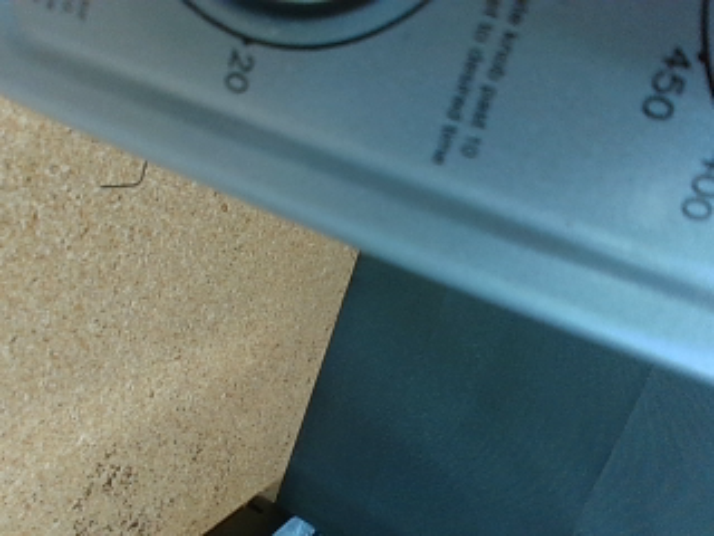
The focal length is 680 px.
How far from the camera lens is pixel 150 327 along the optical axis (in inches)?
11.05

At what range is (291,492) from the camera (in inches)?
19.95

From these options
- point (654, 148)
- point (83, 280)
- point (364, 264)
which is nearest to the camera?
point (654, 148)

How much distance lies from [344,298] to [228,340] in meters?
0.140

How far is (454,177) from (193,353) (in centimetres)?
27.1

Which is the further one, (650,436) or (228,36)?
(650,436)

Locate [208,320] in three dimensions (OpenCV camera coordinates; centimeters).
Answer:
(-7.4, 2.6, 31.9)

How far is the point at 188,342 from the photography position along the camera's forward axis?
0.312 m

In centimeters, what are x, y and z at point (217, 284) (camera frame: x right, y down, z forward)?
(-6.9, 0.9, 31.4)

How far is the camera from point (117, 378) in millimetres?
275

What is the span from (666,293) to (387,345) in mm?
401

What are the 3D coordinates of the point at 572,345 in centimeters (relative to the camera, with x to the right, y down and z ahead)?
(12.2, 4.7, 40.7)

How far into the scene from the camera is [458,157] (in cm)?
6.7

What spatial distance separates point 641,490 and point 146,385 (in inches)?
11.22

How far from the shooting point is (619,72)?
62mm

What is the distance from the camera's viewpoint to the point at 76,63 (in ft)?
0.261

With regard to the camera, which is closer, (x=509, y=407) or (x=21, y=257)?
(x=21, y=257)

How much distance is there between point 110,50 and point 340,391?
0.420 meters

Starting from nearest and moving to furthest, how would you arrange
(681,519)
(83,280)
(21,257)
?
1. (21,257)
2. (83,280)
3. (681,519)

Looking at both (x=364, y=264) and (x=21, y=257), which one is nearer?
(x=21, y=257)

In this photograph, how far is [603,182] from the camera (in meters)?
0.064

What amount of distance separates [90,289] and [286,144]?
0.190 m

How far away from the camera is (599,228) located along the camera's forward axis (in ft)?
0.213
